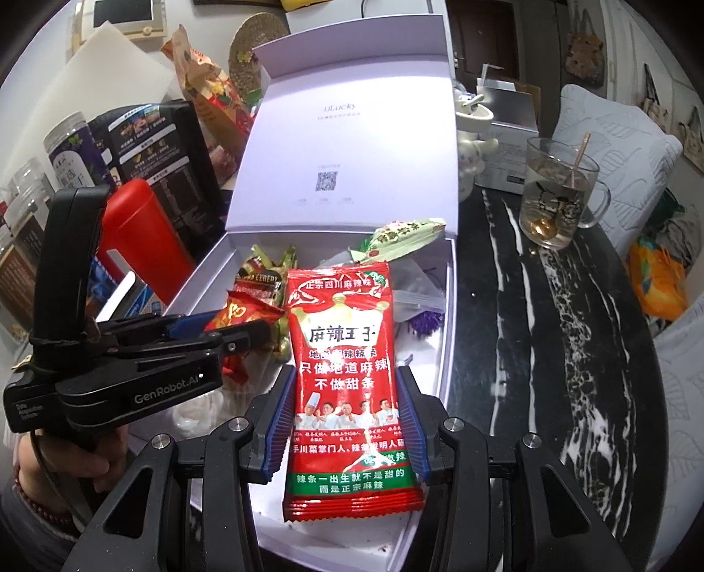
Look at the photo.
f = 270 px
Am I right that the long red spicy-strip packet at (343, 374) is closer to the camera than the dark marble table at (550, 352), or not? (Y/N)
Y
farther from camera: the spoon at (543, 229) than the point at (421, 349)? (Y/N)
Y
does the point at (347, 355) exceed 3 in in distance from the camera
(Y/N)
Y
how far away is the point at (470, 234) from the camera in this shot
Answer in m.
I'd say 0.275 m.
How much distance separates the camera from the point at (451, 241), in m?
Its depth is about 0.187 m.
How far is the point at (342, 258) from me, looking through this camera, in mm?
Looks like 184 mm.
